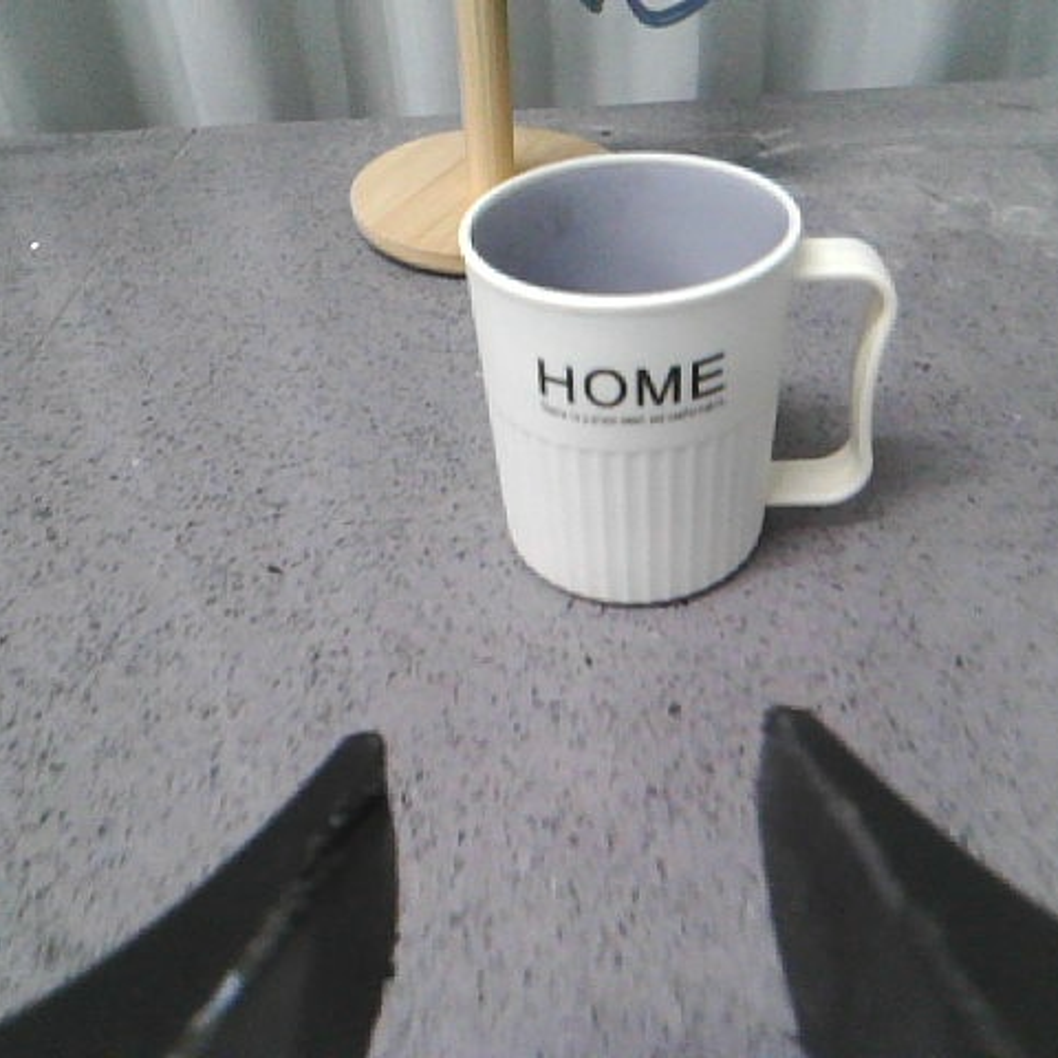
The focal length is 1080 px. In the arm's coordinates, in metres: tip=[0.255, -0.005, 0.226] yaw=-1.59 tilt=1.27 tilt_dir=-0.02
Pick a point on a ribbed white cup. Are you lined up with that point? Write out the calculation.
Ribbed white cup: pixel (635, 375)
Where the gripper would land if lowered straight down: below the picture
Gap right in the picture ≈ 0.014 m
Gap up in the picture ≈ 0.144 m
Picture right, in the arm's axes = (cos(yaw), sin(yaw)) = (cos(-1.59), sin(-1.59)) = (-0.019, -1.000)
Picture up, in the arm's axes = (-sin(yaw), cos(yaw)) = (1.000, -0.019)
Move = gap right × picture right + gap up × picture up = 0.014 × (-0.019, -1.000) + 0.144 × (1.000, -0.019) = (0.144, -0.017) m
New position = tip + move = (0.255, -0.005) + (0.144, -0.017) = (0.399, -0.022) m
Distance to move = √(0.144² + (-0.017)²) = 0.145 m
Lined up (within 0.02 m)? 0.145 ≥ 0.02, so no
